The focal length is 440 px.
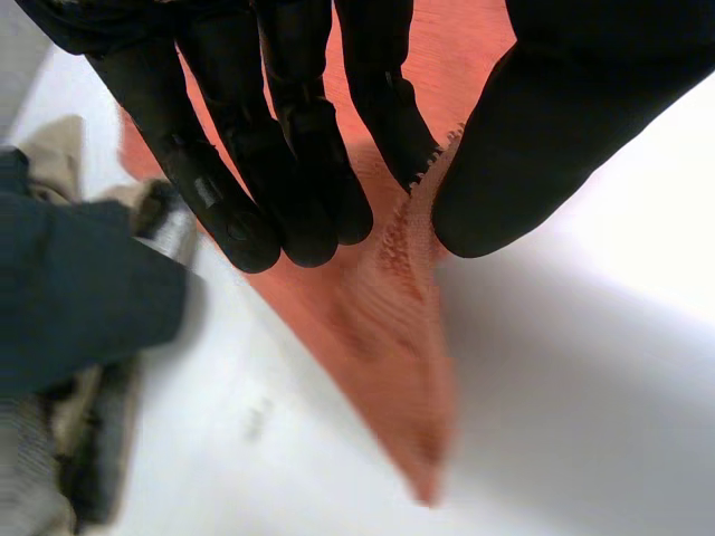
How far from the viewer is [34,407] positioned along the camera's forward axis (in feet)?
0.750

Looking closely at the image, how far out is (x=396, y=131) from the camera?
0.135m

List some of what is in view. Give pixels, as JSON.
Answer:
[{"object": "dark garment", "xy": [67, 289]}, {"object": "towel", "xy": [390, 324]}]

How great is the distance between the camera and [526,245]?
181 mm
